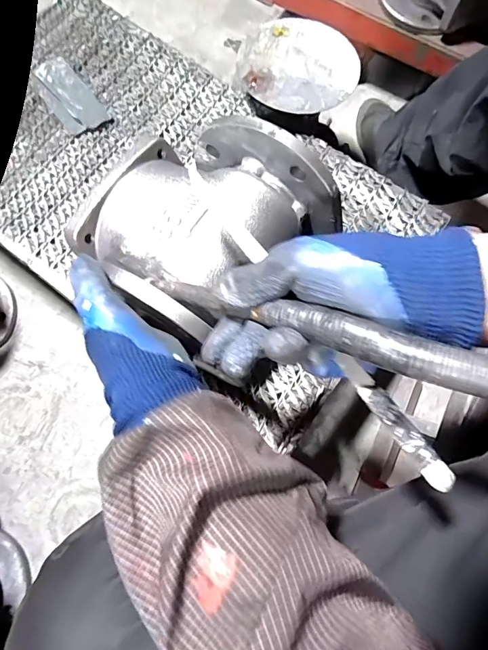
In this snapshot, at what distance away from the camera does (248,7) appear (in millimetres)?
896

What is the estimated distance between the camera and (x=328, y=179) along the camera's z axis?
0.358 m

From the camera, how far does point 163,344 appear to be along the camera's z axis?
0.264 m

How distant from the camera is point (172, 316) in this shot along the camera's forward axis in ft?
0.978

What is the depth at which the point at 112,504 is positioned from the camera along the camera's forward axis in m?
0.211

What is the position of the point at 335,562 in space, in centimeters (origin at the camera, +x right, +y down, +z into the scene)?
(4.3, 11.1, 18.6)

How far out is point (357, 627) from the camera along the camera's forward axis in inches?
7.09

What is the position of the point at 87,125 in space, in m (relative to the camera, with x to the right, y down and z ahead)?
(-0.217, -0.277, 0.552)

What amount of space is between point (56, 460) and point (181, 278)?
0.451 meters

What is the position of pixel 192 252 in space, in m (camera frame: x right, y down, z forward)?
(-0.045, -0.063, 0.345)

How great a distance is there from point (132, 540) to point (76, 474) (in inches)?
18.63

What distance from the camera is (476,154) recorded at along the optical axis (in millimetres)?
446

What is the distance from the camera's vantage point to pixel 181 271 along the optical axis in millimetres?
341

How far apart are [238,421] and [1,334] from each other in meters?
0.590

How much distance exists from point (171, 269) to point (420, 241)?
203mm

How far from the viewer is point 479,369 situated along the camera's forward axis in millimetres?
181

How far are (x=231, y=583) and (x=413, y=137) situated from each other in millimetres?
642

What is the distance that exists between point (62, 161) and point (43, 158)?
27 mm

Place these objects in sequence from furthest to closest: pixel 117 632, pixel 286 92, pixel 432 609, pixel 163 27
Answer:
pixel 163 27 > pixel 286 92 > pixel 432 609 > pixel 117 632

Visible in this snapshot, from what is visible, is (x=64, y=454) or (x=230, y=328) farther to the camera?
(x=64, y=454)

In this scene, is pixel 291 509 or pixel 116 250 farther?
pixel 116 250

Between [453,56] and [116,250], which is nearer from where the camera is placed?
[116,250]

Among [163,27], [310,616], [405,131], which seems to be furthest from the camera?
[163,27]
